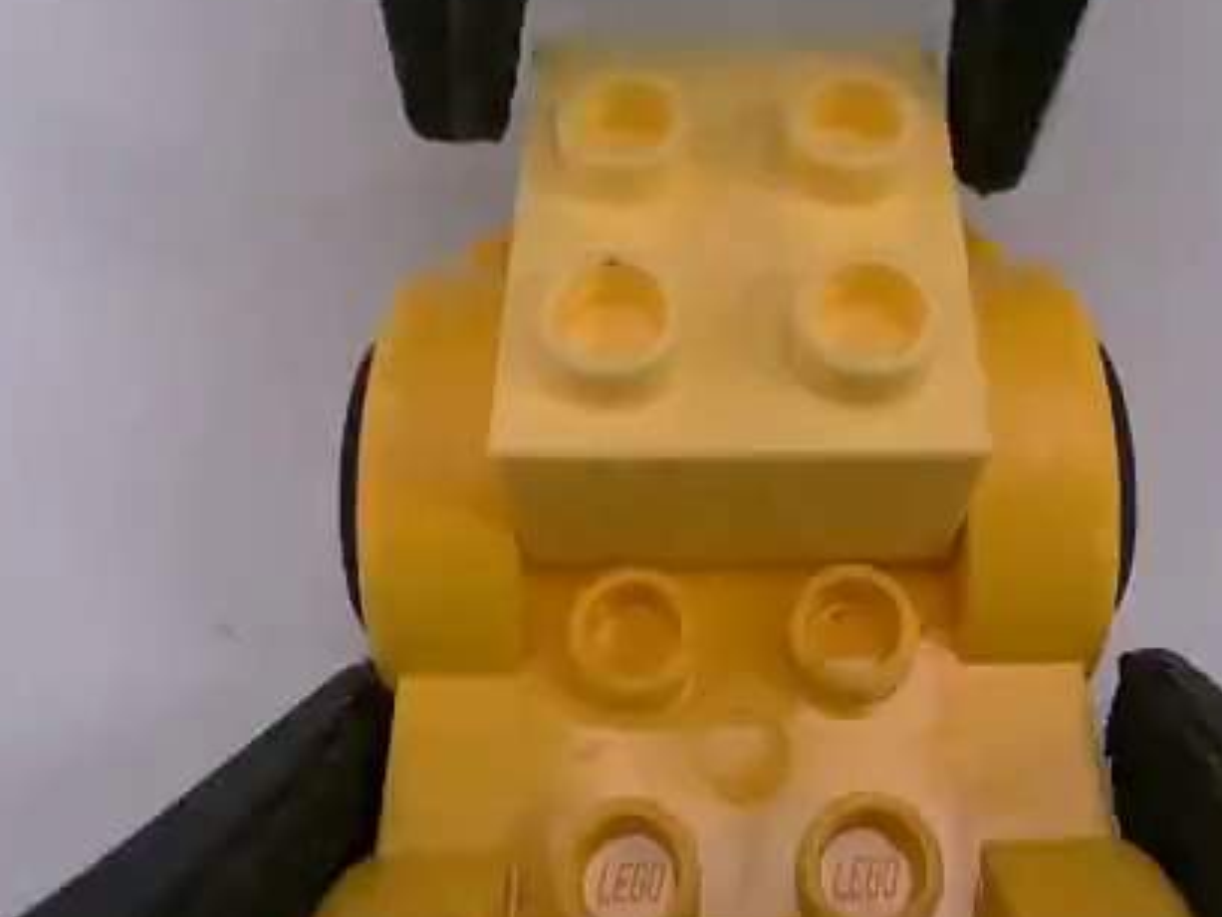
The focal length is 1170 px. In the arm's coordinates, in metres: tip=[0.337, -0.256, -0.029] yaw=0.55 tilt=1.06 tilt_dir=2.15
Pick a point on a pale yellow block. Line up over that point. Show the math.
Pale yellow block: pixel (733, 231)
Where the gripper would land: (760, 724)
Gap right in the image ~ 0.000 m
Gap up in the image ~ 0.026 m
Image right, in the arm's axes = (cos(yaw), sin(yaw)) = (cos(0.55), sin(0.55)) = (0.853, 0.523)
Image up, in the arm's axes = (-sin(yaw), cos(yaw)) = (-0.523, 0.853)
Move = gap right * image right + gap up * image up = 0.000 * (0.853, 0.523) + 0.026 * (-0.523, 0.853) = (-0.014, 0.022) m
New position = tip + move = (0.337, -0.256) + (-0.014, 0.022) = (0.323, -0.234) m
Distance to move = sqrt((-0.014)**2 + 0.022**2) = 0.026 m
Lined up already (within 0.02 m)? 0.026 >= 0.02, so no
